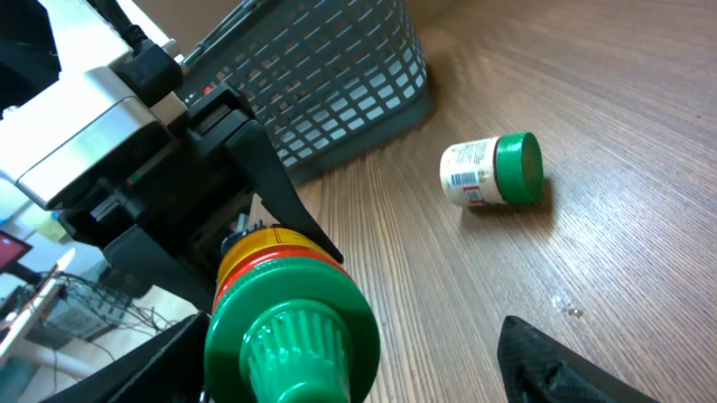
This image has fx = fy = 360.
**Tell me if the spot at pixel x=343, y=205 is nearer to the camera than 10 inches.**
nope

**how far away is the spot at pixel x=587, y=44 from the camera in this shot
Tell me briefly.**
Somewhere near 18.0 inches.

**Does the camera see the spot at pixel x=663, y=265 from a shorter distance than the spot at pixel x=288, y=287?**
nope

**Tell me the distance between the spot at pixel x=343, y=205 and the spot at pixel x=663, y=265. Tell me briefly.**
Roughly 15.0 inches.

